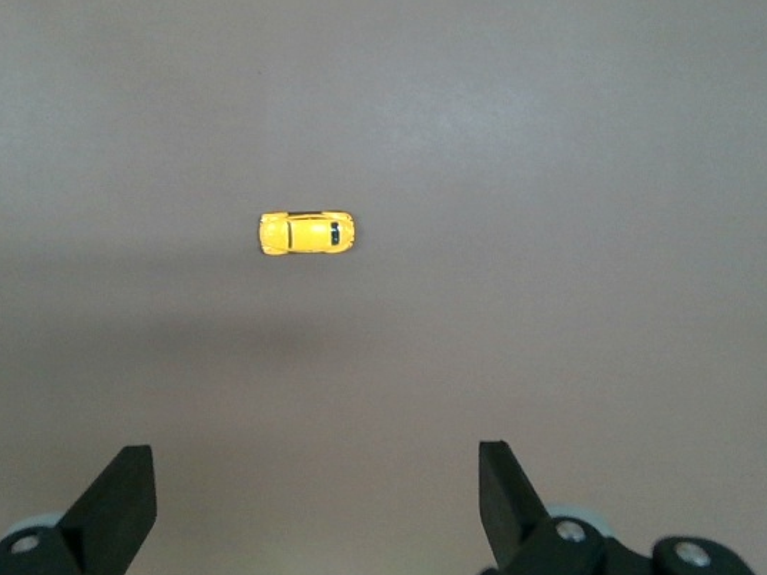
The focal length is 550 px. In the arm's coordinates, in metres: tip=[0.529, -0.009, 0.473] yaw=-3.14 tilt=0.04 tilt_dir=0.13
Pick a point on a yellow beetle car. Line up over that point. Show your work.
Yellow beetle car: pixel (324, 230)
Going straight down, the gripper lands at: (359, 252)
Error right in the picture ≈ -0.036 m
Error up in the picture ≈ 0.029 m
Picture right, in the arm's axes = (cos(yaw), sin(yaw)) = (cos(-3.14), sin(-3.14)) = (-1.000, -0.002)
Picture up, in the arm's axes = (-sin(yaw), cos(yaw)) = (0.002, -1.000)
Move = error right × picture right + error up × picture up = -0.036 × (-1.000, -0.002) + 0.029 × (0.002, -1.000) = (0.036, -0.029) m
New position = tip + move = (0.529, -0.009) + (0.036, -0.029) = (0.565, -0.038) m
Length of the move = √(0.036² + (-0.029)²) = 0.046 m
Lined up before the move (within 0.02 m)? 0.046 ≥ 0.02, so no
